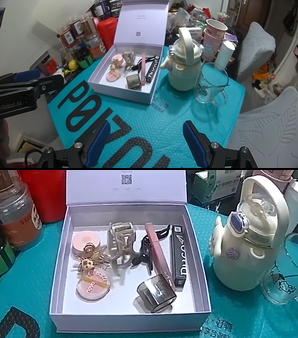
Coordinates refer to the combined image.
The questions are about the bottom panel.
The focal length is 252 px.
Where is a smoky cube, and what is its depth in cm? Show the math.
Position in the image: (155, 295)
Edge pixels: (143, 301), (170, 285)
Apparent span = √((170 − 143)² + (301 − 285)²) = 31 px
Real span ≈ 4.8 cm
Distance from the camera = focal length × real span ÷ apparent span = 252 × 4.8 ÷ 31 = 39.0 cm
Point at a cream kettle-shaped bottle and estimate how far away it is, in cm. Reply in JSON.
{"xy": [250, 246], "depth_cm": 31.5}
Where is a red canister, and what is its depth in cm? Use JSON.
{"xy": [40, 184], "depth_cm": 42.5}
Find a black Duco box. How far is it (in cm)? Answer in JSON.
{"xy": [179, 257], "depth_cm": 41.3}
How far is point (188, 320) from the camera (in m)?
0.344
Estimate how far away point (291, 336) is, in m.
0.353
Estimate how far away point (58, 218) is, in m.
0.502
